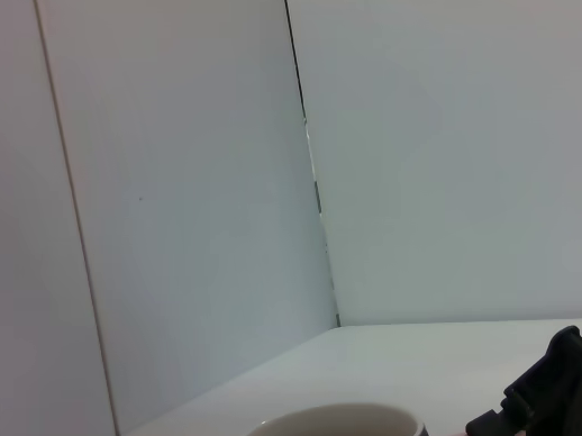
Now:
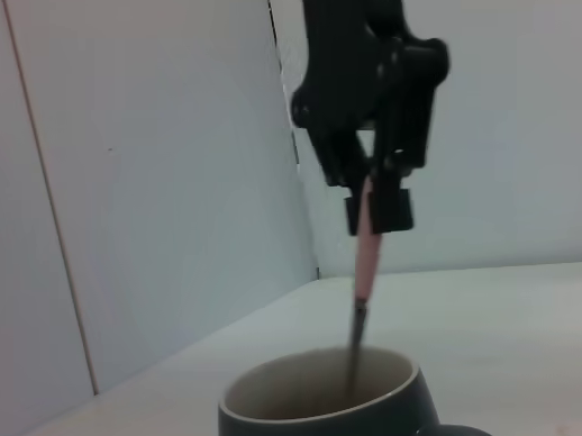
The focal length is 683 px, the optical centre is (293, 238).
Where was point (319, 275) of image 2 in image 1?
[339, 322]
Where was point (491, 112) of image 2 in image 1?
[509, 167]
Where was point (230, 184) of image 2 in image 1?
[254, 232]
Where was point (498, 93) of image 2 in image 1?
[516, 148]
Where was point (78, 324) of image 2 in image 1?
[102, 366]
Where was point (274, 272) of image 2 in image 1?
[295, 318]
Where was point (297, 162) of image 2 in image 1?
[319, 211]
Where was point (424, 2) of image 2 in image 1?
[444, 61]
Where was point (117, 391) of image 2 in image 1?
[138, 433]
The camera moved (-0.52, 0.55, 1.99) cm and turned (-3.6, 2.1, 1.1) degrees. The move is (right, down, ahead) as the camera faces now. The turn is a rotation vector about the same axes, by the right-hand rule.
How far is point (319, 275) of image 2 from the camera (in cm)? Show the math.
Same point in image 1: (339, 322)
Lens distortion: small
Without the rotation = (339, 322) rotated by (3.6, -2.1, -1.1) degrees = (315, 278)
Parallax in x = 315 - 319 = -4 px, too small to triangulate
Estimated depth ~ 97.5 cm
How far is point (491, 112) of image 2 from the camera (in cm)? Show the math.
Same point in image 1: (509, 167)
Lens distortion: small
Without the rotation = (509, 167) rotated by (3.6, -2.1, -1.1) degrees = (482, 120)
Parallax in x = 482 - 491 = -9 px, too small to triangulate
Estimated depth ~ 79.8 cm
